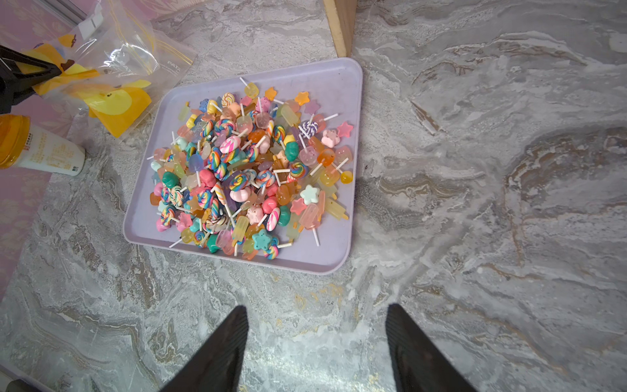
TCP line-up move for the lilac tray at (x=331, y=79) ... 2.3 cm to the right, 8.2 cm up
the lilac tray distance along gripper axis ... 28.7 cm
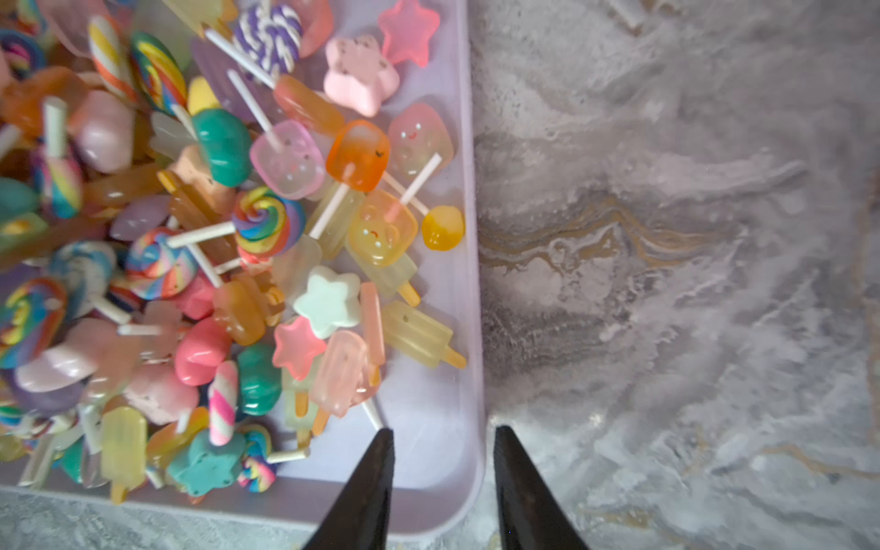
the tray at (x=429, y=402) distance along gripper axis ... 2.4 cm
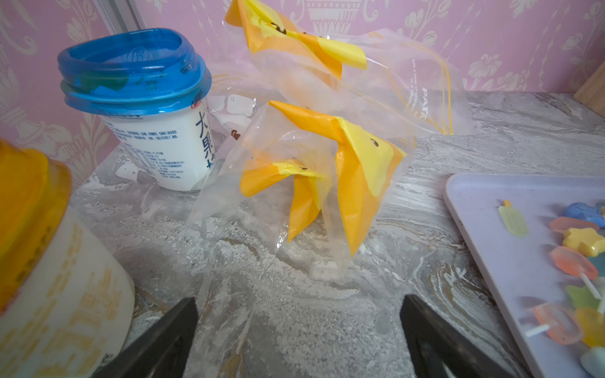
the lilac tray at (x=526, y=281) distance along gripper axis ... 4.8 cm
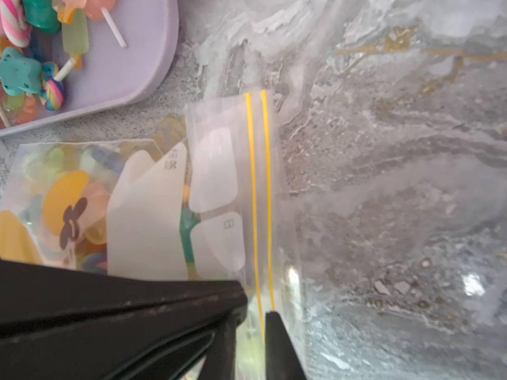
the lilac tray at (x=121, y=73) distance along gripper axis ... 8.9 cm
